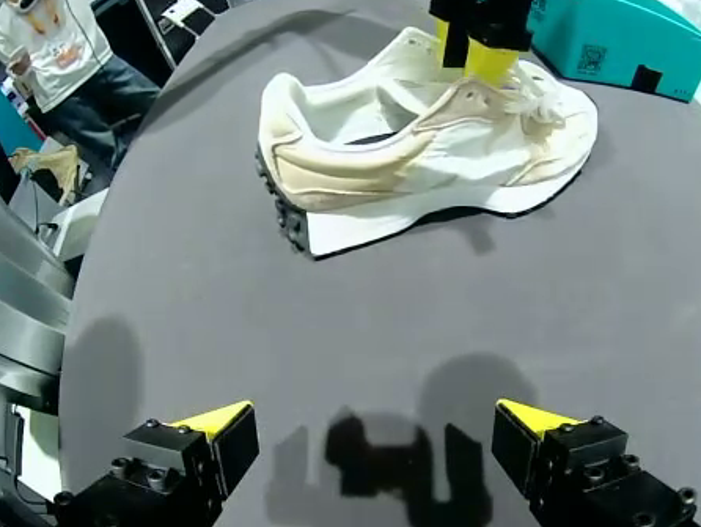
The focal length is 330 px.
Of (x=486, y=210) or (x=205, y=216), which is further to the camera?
(x=205, y=216)

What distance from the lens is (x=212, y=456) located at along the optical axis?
2.90 inches

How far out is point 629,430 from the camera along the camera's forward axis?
0.471 feet

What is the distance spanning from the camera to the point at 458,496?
154 mm

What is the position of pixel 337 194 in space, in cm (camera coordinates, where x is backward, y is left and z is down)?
(-19.8, 0.8, -4.2)

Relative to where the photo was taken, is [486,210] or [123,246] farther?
[123,246]

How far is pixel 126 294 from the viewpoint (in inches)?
10.63

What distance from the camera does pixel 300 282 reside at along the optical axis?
0.241 m

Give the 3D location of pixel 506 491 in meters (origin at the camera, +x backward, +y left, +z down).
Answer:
(-0.149, -0.092, 0.136)

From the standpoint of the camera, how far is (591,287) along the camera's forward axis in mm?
198

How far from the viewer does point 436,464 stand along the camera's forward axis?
0.167m

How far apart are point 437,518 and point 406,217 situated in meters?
0.201

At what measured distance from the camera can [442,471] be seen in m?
0.164

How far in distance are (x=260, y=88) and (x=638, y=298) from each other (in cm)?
47.8

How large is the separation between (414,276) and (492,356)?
0.077m

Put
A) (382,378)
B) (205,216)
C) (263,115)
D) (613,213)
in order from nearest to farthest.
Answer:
(263,115) → (382,378) → (613,213) → (205,216)

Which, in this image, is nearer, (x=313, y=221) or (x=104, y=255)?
(x=313, y=221)

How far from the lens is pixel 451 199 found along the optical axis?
22.4 cm

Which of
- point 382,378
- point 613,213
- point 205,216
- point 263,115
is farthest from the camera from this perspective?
point 205,216

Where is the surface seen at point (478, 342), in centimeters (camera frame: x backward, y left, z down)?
(-19.8, -8.2, 5.0)

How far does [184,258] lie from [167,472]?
0.248 meters

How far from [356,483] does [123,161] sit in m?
0.492

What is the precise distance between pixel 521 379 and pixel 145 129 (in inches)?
22.23
